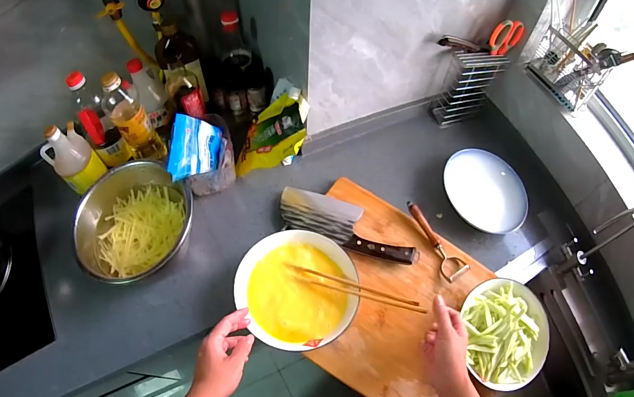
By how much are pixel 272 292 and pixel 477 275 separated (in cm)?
38.7

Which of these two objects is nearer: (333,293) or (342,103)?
(333,293)

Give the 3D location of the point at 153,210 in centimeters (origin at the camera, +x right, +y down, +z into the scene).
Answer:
(-30.7, 1.4, 64.4)

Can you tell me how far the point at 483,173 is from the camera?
0.727 metres

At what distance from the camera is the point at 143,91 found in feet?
2.109

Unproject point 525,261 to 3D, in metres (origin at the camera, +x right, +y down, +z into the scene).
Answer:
(0.452, 0.115, 0.692)

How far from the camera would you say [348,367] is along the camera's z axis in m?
0.556

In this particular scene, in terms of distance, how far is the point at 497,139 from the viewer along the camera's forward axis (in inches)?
33.64

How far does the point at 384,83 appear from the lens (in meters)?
0.727

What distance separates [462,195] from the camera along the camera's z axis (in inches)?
27.87

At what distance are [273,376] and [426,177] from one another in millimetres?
946

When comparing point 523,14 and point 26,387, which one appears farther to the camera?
point 523,14

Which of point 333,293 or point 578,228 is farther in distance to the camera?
point 578,228

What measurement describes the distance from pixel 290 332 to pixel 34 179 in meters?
0.755

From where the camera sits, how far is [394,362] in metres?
0.561

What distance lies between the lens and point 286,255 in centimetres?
62.2

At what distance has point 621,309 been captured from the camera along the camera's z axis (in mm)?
625

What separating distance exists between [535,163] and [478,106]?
0.658 feet

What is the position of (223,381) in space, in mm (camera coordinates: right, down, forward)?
(-119, 231, 415)

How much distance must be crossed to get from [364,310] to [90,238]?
1.705 feet

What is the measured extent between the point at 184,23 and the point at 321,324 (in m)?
0.670
